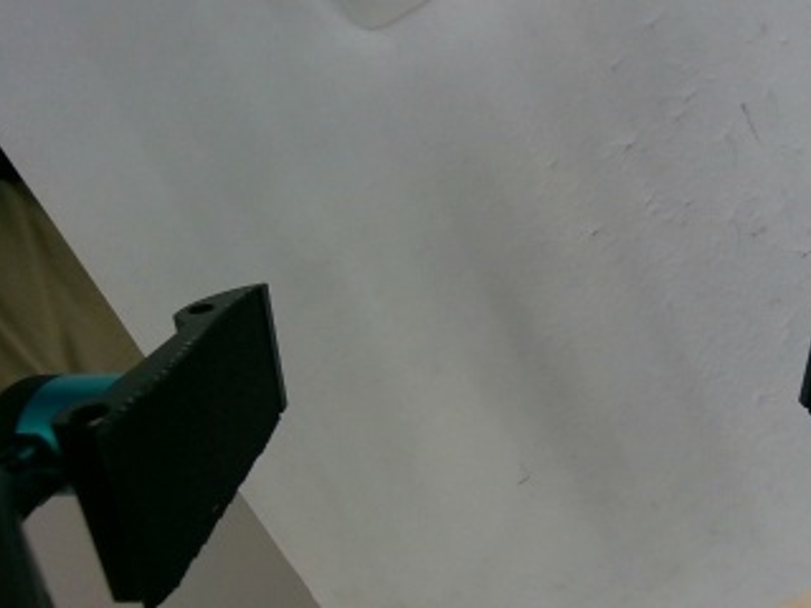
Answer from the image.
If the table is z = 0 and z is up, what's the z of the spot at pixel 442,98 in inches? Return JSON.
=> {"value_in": 0.0}
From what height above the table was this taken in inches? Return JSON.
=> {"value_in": 7.9}
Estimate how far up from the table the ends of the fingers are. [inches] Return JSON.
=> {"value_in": 3.6}
